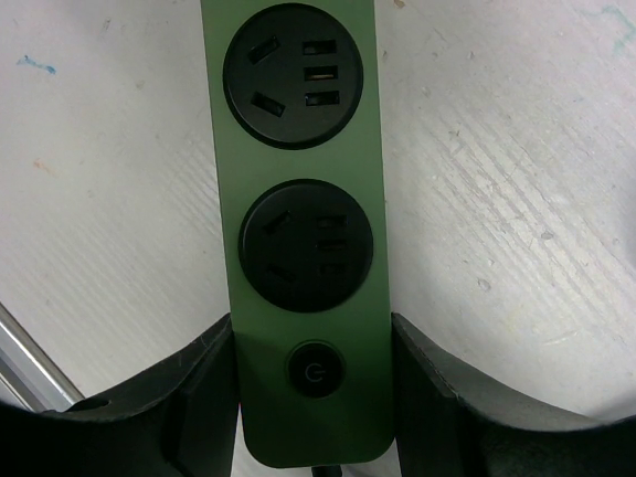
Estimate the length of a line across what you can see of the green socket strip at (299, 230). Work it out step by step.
Physical size ~ 4.4 cm
Endpoints: (225, 235), (384, 225)
Size in the image = sqrt((384 - 225)**2 + (235 - 225)**2) = 159 px
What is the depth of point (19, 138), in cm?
16.5
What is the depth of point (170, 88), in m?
0.152
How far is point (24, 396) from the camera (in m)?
0.178
